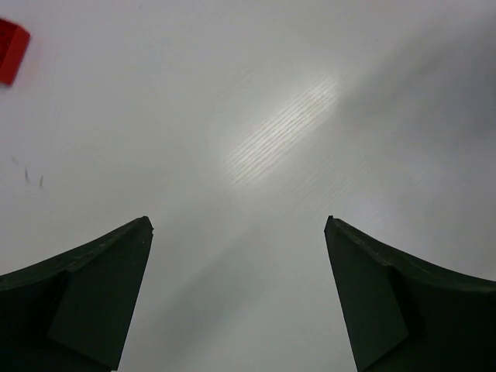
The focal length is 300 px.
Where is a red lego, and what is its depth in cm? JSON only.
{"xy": [14, 38], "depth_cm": 32.7}
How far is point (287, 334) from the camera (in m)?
0.36
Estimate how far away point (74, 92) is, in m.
0.34
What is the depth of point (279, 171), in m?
0.36
